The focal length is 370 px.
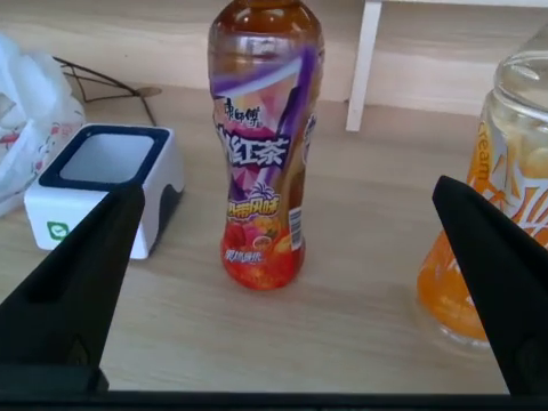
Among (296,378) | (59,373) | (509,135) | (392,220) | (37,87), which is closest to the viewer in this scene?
(59,373)

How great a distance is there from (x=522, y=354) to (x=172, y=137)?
0.32 meters

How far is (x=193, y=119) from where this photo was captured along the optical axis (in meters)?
0.54

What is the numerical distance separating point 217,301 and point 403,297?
0.14 meters

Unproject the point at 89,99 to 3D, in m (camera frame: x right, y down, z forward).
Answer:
(-0.302, -0.173, 0.605)

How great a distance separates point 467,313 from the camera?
0.738 ft

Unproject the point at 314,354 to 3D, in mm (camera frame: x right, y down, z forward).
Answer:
(26, 97, 243)

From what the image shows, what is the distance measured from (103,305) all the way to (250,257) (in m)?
0.18

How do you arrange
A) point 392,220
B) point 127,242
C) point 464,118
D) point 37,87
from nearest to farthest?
1. point 127,242
2. point 392,220
3. point 37,87
4. point 464,118

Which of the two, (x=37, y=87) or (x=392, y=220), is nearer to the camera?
(x=392, y=220)

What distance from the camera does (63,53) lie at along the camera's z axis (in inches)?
25.47

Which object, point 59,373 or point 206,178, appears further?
point 206,178

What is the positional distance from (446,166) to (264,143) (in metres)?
0.32

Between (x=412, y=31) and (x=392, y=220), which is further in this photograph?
(x=412, y=31)

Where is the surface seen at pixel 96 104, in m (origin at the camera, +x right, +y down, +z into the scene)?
(-0.285, -0.162, 0.595)

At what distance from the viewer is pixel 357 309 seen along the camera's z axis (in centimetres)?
27.2

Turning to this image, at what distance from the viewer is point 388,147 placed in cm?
47.6

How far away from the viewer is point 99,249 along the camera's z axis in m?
0.09

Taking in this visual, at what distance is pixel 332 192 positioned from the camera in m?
0.40

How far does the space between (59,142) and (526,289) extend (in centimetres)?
44.8

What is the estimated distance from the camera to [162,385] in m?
0.23

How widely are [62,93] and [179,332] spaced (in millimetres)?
349

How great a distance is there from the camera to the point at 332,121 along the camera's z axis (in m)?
0.53
